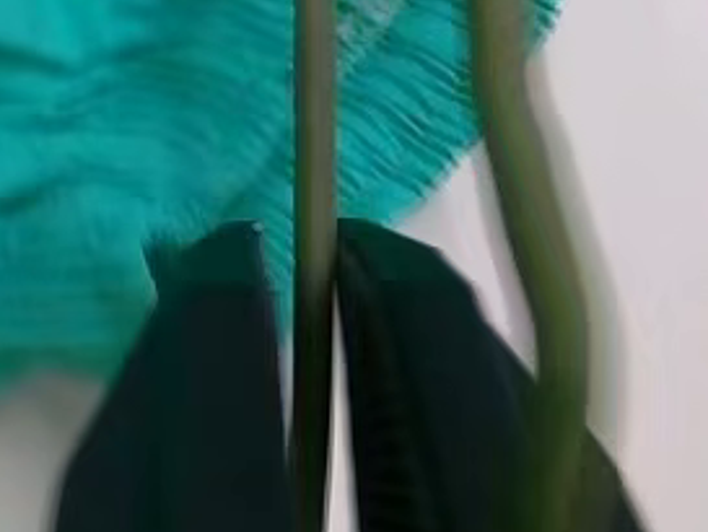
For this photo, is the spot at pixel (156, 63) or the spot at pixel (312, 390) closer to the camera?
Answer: the spot at pixel (312, 390)
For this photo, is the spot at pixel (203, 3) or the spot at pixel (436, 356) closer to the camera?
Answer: the spot at pixel (436, 356)
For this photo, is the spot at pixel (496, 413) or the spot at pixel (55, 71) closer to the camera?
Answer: the spot at pixel (496, 413)
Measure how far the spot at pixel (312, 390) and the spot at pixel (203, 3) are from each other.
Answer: 6.6cm
